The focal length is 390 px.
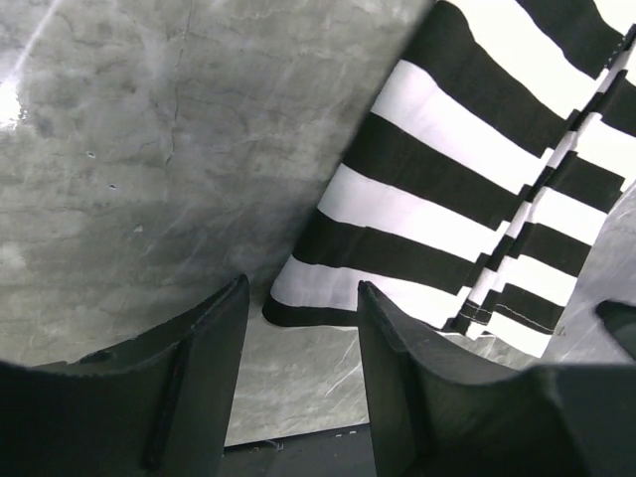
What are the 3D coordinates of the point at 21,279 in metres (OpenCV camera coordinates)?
(-0.089, 0.012, 0.116)

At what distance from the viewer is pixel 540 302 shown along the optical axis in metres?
0.218

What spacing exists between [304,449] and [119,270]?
0.534ft

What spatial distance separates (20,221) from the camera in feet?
0.355

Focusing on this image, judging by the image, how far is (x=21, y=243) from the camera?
0.111m

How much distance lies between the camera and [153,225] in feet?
0.412

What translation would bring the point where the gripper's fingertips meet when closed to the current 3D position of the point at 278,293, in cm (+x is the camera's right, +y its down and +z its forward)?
(-0.9, 0.3, 0.2)

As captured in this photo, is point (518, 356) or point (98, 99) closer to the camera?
point (98, 99)

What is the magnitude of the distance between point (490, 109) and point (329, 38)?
0.075 meters

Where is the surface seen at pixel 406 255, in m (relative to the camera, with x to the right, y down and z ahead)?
(0.041, 0.007, 0.175)

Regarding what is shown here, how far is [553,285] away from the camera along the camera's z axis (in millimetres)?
216

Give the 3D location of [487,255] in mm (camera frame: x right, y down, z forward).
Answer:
(86, 7, 195)

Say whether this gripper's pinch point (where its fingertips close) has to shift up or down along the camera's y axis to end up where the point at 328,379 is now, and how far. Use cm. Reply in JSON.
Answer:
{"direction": "down", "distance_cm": 5.6}

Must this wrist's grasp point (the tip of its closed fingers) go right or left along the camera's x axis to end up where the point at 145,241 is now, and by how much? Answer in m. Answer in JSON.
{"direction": "left", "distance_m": 0.050}

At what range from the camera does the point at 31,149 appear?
101 millimetres

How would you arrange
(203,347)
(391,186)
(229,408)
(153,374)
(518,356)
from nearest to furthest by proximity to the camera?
(153,374) < (203,347) < (229,408) < (391,186) < (518,356)

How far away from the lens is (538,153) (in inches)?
7.00

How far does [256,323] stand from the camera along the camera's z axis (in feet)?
0.543

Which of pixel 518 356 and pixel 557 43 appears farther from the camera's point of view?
pixel 518 356

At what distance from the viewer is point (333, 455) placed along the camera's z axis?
24.6 cm

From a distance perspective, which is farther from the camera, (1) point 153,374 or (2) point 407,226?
(2) point 407,226

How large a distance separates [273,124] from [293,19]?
0.031 meters

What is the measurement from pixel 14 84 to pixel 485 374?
0.386 ft

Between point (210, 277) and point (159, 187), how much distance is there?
40 mm

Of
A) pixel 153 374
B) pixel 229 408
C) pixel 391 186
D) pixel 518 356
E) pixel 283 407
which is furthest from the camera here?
pixel 518 356

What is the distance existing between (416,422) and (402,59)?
11.5 cm

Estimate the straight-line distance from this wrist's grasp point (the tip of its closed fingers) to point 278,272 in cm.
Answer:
1.3
